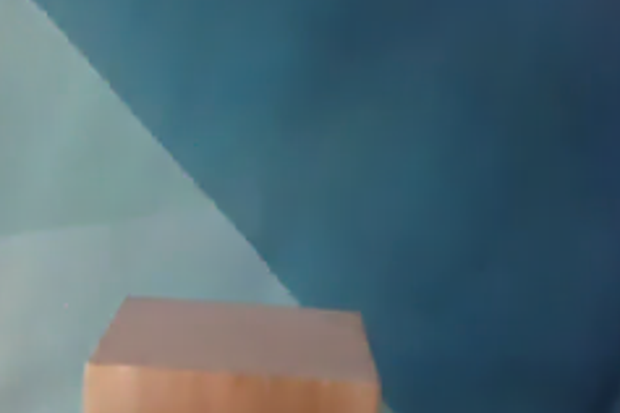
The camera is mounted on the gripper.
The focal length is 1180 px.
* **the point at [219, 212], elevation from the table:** 0 mm
